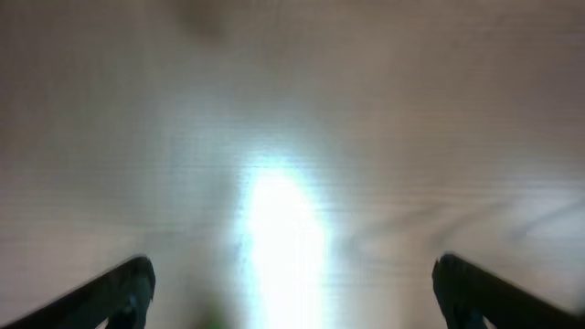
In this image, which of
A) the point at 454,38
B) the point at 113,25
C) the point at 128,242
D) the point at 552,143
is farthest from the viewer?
the point at 552,143

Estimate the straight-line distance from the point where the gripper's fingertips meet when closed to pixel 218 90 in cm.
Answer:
15.5

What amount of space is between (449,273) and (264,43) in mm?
178

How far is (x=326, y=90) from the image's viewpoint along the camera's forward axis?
224 millimetres

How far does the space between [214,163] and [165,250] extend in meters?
0.094

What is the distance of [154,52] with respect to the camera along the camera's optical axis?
195 millimetres

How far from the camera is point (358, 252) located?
29.5cm

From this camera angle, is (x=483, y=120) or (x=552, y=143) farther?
(x=552, y=143)

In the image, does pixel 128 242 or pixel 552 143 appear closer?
pixel 128 242

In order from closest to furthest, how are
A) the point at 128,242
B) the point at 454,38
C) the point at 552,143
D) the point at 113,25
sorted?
the point at 113,25
the point at 454,38
the point at 128,242
the point at 552,143

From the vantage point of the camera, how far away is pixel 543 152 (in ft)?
0.924

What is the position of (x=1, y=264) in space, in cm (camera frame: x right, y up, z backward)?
(-23.7, -8.0, -23.8)

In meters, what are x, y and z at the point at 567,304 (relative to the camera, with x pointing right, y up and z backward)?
(0.362, -0.185, -0.391)

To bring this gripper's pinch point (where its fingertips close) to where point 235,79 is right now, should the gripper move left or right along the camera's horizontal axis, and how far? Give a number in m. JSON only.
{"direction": "left", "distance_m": 0.041}

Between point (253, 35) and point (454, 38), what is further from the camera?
point (454, 38)

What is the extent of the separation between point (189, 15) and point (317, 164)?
5.58 inches

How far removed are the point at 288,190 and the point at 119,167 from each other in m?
0.132

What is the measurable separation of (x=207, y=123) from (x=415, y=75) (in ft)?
0.538

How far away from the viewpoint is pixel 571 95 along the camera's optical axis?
261 millimetres

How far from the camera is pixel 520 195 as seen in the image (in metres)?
0.299

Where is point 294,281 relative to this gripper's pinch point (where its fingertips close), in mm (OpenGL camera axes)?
(1, -83, -202)

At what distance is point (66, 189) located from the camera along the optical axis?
222mm

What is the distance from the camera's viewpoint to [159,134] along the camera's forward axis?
0.217 meters

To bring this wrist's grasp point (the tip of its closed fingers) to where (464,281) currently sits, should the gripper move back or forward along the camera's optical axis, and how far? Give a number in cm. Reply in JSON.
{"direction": "back", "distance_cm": 1.8}

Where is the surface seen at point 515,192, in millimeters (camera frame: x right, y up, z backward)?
(222, -27, -296)

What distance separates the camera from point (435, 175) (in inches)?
10.71

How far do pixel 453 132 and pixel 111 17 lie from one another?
0.271 meters
